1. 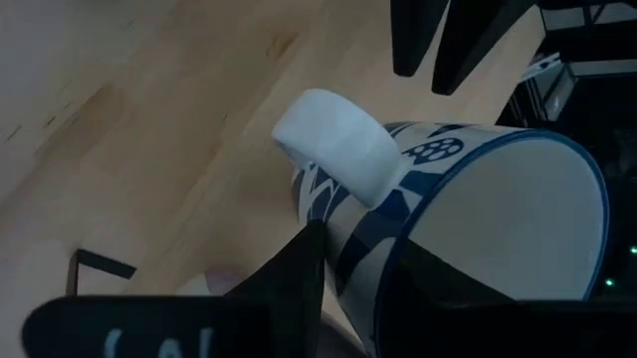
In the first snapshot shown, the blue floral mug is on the right.
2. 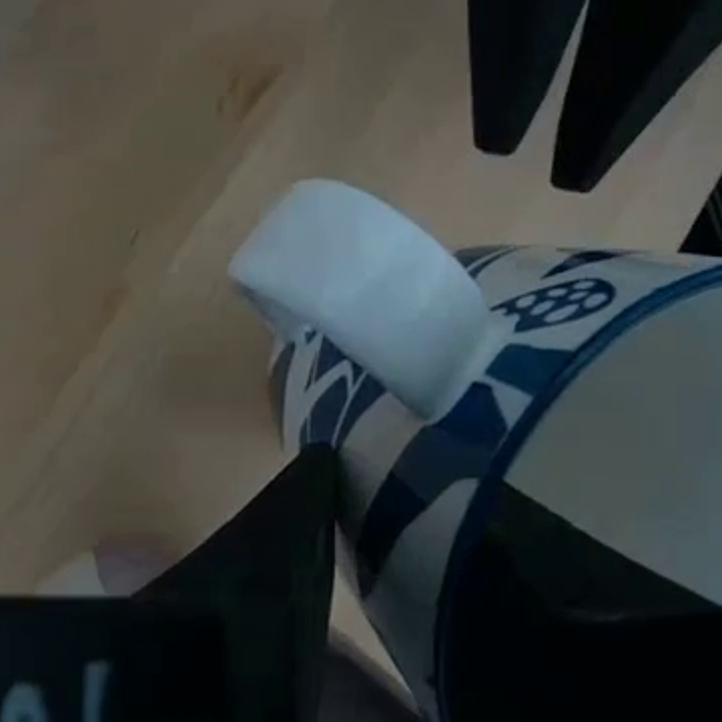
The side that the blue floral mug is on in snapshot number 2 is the right.
